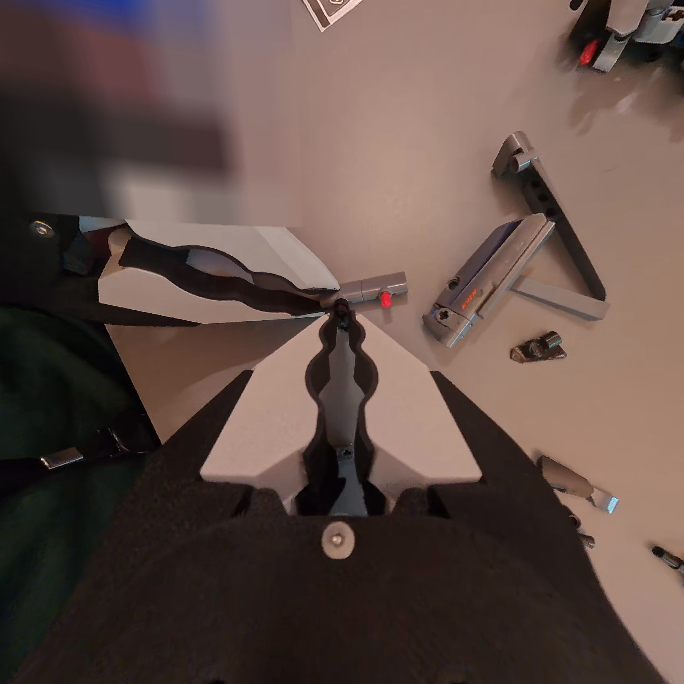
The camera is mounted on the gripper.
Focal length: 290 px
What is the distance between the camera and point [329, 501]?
16.2 cm
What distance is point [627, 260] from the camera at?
13.9 cm
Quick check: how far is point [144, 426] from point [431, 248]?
21.5 cm
